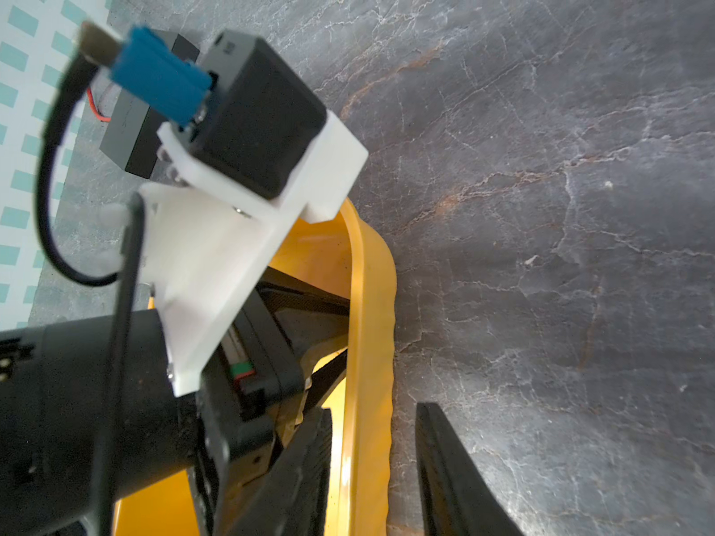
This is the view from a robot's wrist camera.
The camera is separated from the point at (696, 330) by 0.12 m.
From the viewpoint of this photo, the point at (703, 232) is 0.12 m away.
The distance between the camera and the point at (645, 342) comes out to 0.13 m.
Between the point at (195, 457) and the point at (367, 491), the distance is 0.08 m.
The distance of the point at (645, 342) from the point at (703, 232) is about 0.05 m.
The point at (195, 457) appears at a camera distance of 0.12 m.
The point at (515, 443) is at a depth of 0.15 m.
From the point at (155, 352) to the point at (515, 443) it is 0.16 m.
